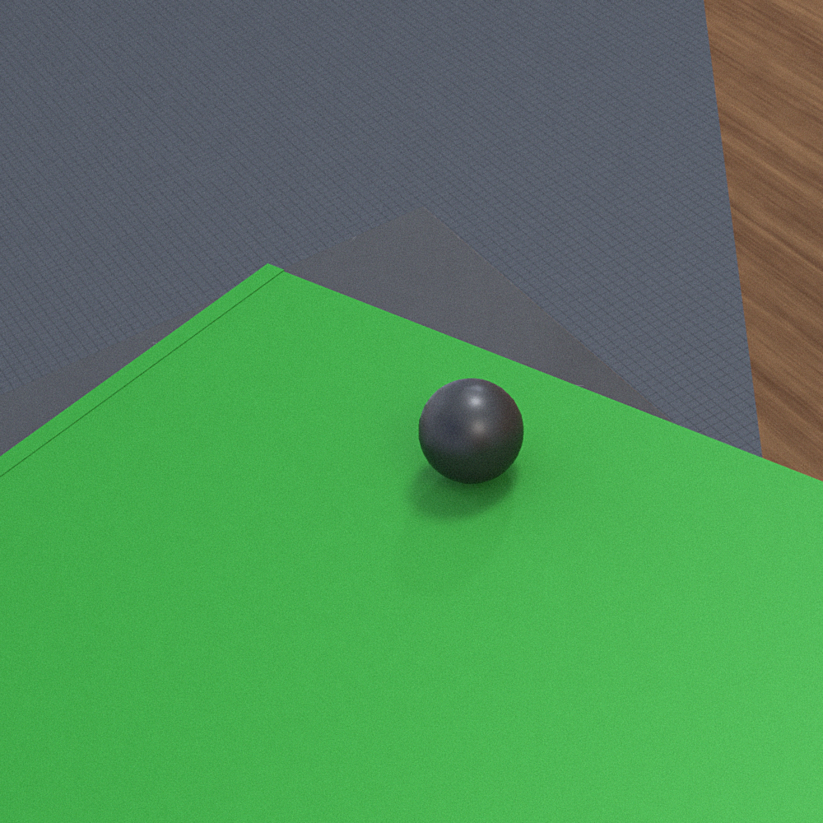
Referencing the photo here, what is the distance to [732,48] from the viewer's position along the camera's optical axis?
4.846 ft

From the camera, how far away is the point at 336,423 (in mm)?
883

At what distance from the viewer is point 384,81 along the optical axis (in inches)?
132.40

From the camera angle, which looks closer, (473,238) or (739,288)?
(739,288)

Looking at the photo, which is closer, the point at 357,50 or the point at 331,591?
the point at 331,591

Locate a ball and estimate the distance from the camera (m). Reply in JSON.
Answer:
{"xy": [471, 430], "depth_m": 0.809}

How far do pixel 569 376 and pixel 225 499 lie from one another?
44.3 cm

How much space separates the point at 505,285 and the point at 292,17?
2.33 meters

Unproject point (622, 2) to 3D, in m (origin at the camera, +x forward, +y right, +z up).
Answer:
(3.417, 0.328, 0.636)

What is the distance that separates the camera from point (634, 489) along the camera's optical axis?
2.672 feet

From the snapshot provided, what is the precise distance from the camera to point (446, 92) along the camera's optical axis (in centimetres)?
329.9

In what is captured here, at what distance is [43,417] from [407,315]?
23.0cm

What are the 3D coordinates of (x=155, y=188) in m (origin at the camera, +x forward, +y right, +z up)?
(3.242, -0.377, 0.329)

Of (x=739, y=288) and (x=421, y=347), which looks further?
(x=739, y=288)

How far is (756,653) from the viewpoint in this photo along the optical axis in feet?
2.41

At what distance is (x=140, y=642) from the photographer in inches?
31.52

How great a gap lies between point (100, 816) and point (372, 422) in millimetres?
213

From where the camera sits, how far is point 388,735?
2.423 ft
